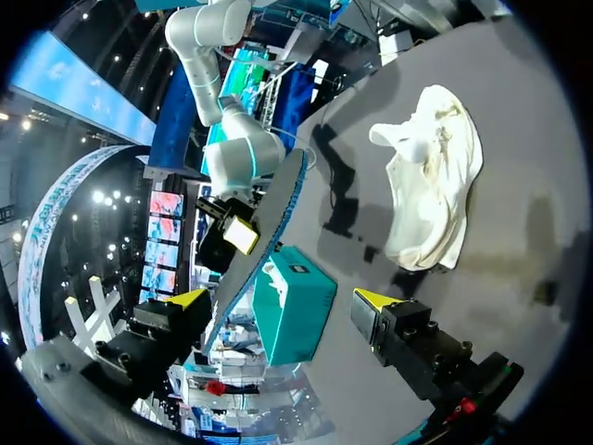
The distance between the camera and the white cloth at (431, 176) comes out to 172 mm.
The extra depth of the point at (159, 178) over the point at (355, 117) is 5123 mm.
Relative to the camera, the point at (156, 91) is deeper than the point at (354, 58) by 2562 mm.
How much farther the point at (435, 291) is than the point at (454, 230) from the camera: 30 mm.
The vector from the insole at (269, 232) to the white cloth at (431, 176) has a length of 183 mm.
From the lens, the insole at (269, 232) is about 152 mm away.
The photo places the point at (162, 260) at a depth of 5950 mm.
